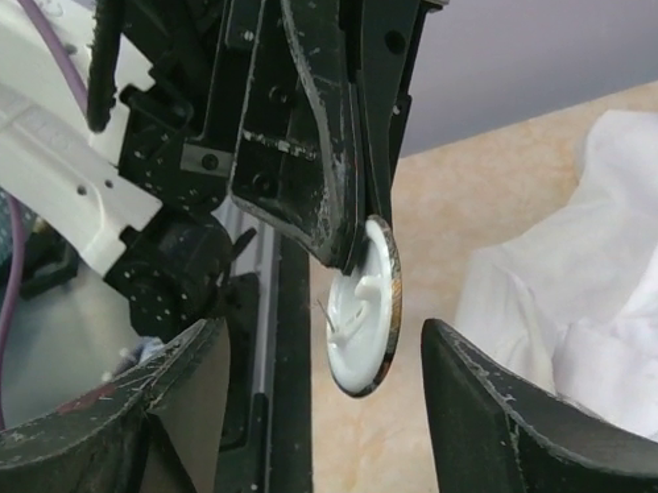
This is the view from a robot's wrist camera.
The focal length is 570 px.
Give the depth of point (28, 110) relative to the camera. Answer in millimetres. Number only.
376
Determine the distance from point (534, 462) to point (140, 381). Answer in millimetres. Number only.
66
What's the depth of point (479, 259) in this frame, in millimetres? Number only.
446
Point (28, 110) from point (102, 417), distance, in millimetres? Number only.
354
Tell me how far into the scene point (202, 69) sits, measured from the camera. Answer in millimetres. Number only.
284
Ranking point (318, 487) and point (140, 381) by distance from the camera, which comes out farther?
point (318, 487)
